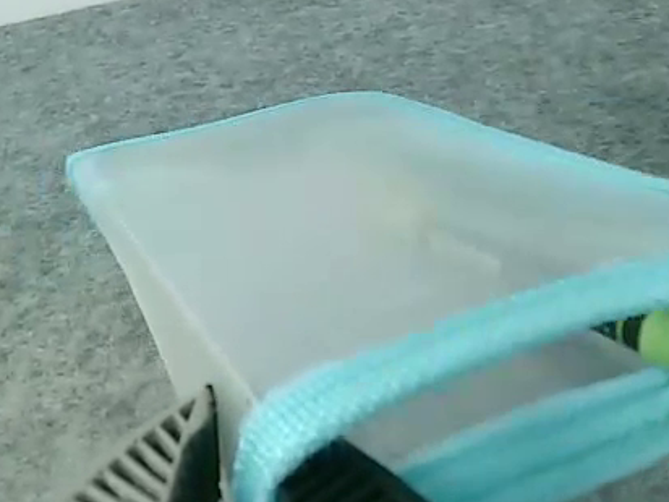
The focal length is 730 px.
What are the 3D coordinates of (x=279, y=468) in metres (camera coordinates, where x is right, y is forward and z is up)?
(-0.008, 0.102, -0.031)

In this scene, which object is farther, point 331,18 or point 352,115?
point 331,18

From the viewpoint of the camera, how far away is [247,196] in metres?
0.239

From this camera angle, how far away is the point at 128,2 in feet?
1.236

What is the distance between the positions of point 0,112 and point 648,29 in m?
0.275

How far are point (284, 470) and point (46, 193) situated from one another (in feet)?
0.685

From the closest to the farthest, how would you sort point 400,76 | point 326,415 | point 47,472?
1. point 326,415
2. point 47,472
3. point 400,76

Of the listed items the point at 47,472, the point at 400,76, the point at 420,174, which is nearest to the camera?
the point at 47,472

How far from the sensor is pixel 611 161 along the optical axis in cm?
26.6

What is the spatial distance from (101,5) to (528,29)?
0.212m

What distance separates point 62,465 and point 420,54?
222 mm

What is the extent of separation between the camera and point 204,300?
203 millimetres

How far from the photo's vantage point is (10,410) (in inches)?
8.39

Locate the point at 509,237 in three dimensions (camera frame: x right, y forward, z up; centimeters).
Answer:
(5.1, 21.6, 0.4)

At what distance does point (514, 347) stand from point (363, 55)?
0.240 metres

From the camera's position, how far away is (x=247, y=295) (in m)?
0.203

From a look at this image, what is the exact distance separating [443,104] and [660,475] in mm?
170

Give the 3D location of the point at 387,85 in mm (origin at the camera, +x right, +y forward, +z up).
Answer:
(22, 311, 69)

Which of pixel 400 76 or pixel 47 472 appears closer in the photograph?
pixel 47 472

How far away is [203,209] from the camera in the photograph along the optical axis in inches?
9.20

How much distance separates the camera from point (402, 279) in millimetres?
207

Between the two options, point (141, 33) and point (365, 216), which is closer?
point (365, 216)

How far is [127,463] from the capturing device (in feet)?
0.333
